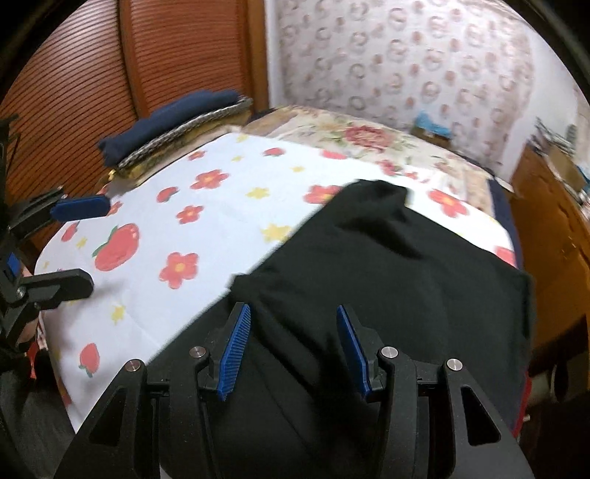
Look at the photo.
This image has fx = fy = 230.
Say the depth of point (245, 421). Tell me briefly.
Relative to the camera, point (245, 421) sits at a depth of 3.9 inches.
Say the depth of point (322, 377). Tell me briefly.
Relative to the camera, point (322, 377) sits at a depth of 4.5 inches.
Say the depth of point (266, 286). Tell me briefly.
Relative to the camera, point (266, 286) sits at a depth of 6.1 inches.
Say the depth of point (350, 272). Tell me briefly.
Relative to the camera, point (350, 272) sits at a depth of 6.6 inches.
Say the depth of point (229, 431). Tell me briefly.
Relative to the camera, point (229, 431) sits at a depth of 3.7 inches.
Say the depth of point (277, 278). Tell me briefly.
Relative to the camera, point (277, 278) sits at a depth of 6.3 inches.
